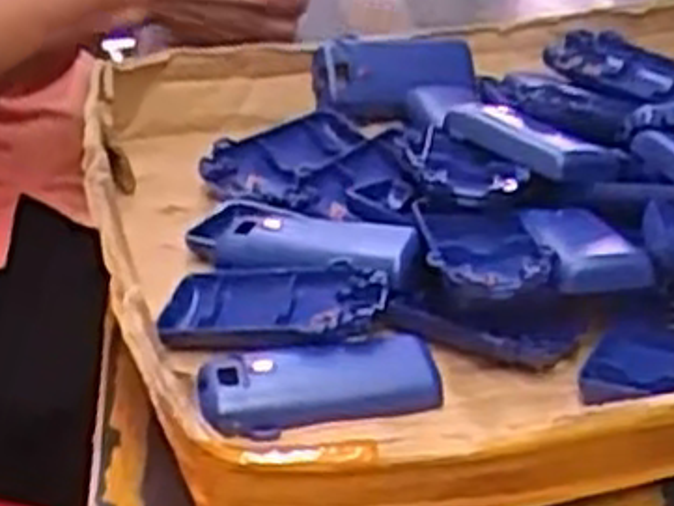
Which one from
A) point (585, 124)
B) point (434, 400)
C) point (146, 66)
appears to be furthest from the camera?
point (146, 66)

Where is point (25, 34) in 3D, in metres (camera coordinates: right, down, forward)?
(-0.182, -0.128, 0.778)

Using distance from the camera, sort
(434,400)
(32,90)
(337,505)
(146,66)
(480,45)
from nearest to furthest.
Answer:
(337,505), (434,400), (146,66), (480,45), (32,90)

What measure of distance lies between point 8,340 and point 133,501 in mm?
350

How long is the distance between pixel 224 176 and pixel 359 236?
0.10 m

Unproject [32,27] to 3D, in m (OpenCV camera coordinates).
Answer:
(-0.176, -0.132, 0.772)

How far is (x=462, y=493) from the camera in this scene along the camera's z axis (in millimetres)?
420

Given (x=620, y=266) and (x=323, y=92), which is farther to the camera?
(x=323, y=92)

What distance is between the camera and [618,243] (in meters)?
0.50

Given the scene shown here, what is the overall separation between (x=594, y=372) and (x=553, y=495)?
0.264 feet

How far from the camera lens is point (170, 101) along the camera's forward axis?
68.2cm

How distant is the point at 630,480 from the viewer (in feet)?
1.44

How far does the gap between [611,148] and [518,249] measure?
92mm

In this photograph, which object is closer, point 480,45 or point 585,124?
point 585,124

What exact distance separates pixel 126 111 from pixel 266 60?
78 mm

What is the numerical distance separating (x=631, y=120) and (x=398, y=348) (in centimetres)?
16.5

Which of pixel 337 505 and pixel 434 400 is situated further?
pixel 434 400

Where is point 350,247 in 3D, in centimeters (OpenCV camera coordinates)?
(0.6, -0.2, 56.8)

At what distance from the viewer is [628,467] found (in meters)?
0.43

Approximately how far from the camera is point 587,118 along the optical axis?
591 mm

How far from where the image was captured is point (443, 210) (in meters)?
0.56

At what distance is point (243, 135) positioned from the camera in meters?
0.69

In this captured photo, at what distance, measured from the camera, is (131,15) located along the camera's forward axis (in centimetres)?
76.5
